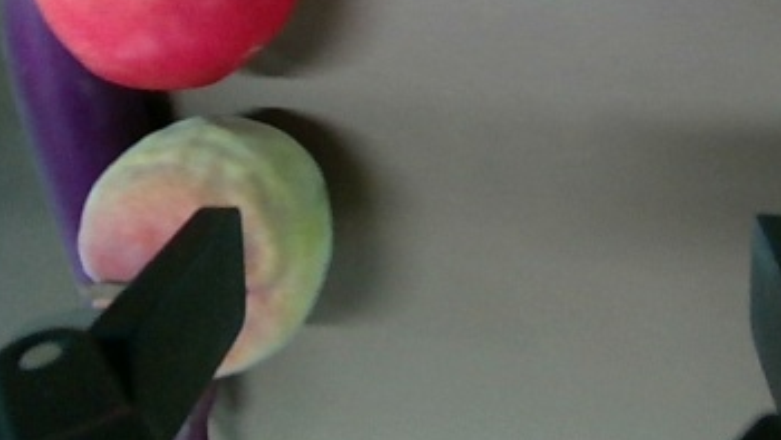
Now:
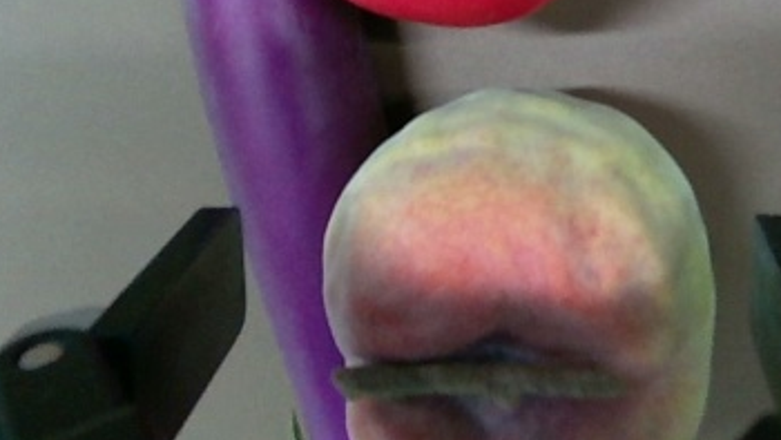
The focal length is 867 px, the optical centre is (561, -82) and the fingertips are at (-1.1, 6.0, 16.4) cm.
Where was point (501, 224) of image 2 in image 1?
[173, 209]
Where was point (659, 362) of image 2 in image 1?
[265, 283]
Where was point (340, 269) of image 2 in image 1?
[84, 230]
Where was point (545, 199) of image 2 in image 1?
[200, 195]
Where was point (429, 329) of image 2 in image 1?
[132, 265]
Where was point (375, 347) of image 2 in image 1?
[103, 274]
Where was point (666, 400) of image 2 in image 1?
[269, 302]
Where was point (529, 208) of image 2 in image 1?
[190, 200]
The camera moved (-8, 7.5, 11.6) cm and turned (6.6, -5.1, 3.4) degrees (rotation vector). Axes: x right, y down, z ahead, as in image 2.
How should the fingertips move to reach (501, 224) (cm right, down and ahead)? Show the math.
Same point in image 1: (173, 209)
Lens distortion: small
With the camera's turn undone = (173, 209) rotated by (-6.6, 5.1, -3.4) degrees = (267, 334)
Shift in x = 267 − 501 = -234 px
Pixels from centre = 267 − 561 = -294 px
Depth = (focal length × move right − pixels from centre × move ahead) / shift = (867 × (-8) − (-294) × 11.6) / (-234) = (-6936 − (-3410.4)) / (-234) = -3525.6 / (-234) = 15.1 cm
Right of the camera = (x − centre x) × depth / focal length = (501 − 561) × 15.1 / 867 = -1.0 cm
Down from the camera = (y − centre y) × depth / focal length = (224 − (-82)) × 15.1 / 867 = 5.3 cm
From the fingertips = (right, down, depth) − fingertips = (-1.0, 5.3, 15.1) − (-1.1, 6.0, 16.4) = (0.1, -0.7, -1.3) cm
If I closed now, would that point be between the fingertips? yes
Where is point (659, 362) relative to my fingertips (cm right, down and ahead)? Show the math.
Same point in image 1: (265, 283)
Lens distortion: small
With the camera's turn undone = (265, 283) rotated by (-6.6, 5.1, -3.4) degrees = (360, 411)
Shift in x = 360 − 659 = -299 px
Pixels from centre = 360 − 561 = -201 px
Depth = (focal length × move right − pixels from centre × move ahead) / shift = (867 × (-8) − (-201) × 11.6) / (-299) = (-6936 − (-2331.6)) / (-299) = -4604.4 / (-299) = 15.4 cm
Right of the camera = (x − centre x) × depth / focal length = (659 − 561) × 15.4 / 867 = 1.7 cm
Down from the camera = (y − centre y) × depth / focal length = (362 − (-82)) × 15.4 / 867 = 7.9 cm
From the fingertips = (right, down, depth) − fingertips = (1.7, 7.9, 15.4) − (-1.1, 6.0, 16.4) = (2.8, 1.9, -1.0) cm
If I closed now, would that point be between the fingertips? no
